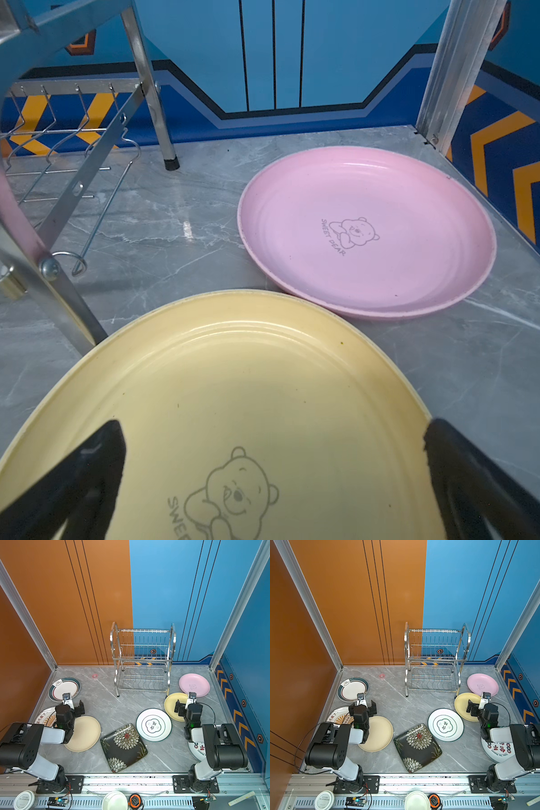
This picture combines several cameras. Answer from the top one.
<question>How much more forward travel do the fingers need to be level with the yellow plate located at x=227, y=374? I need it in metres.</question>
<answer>Estimated 0.070m.</answer>
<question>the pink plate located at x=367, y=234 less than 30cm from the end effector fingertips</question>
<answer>yes</answer>
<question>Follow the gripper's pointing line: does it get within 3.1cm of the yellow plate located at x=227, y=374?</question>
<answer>no</answer>
